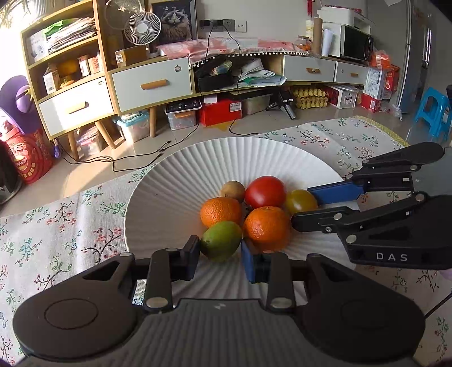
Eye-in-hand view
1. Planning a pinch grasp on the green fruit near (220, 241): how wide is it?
Approx. 3.2 centimetres
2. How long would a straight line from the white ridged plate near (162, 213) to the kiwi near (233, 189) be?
Approx. 6.8 centimetres
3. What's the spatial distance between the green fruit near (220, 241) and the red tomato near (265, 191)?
Approx. 6.8 centimetres
